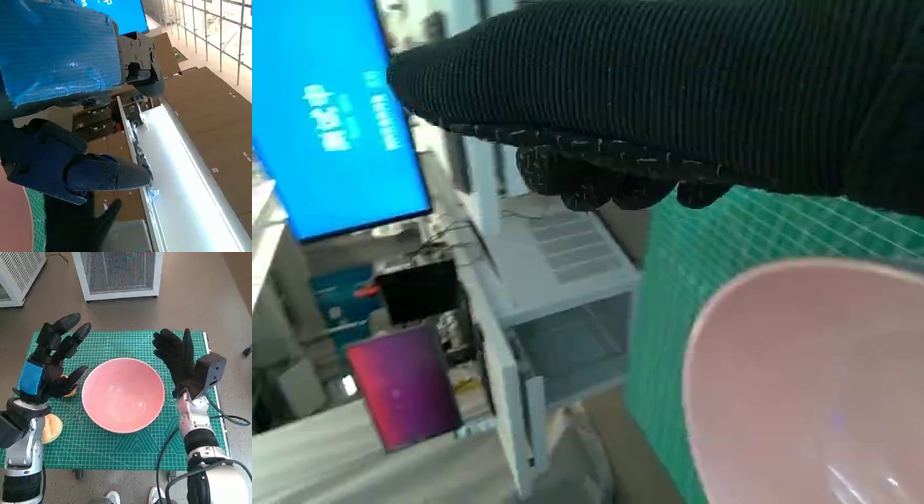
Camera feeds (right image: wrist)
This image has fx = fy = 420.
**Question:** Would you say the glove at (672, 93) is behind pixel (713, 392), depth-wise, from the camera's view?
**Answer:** No

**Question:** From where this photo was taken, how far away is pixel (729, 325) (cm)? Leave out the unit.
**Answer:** 18.0

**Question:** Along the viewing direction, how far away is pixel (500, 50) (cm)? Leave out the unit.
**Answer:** 7.2

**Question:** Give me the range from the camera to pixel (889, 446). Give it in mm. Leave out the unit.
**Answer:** 183

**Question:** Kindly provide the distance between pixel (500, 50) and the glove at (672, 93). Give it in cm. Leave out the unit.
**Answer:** 3.1

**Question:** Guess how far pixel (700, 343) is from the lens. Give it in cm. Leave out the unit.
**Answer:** 18.6

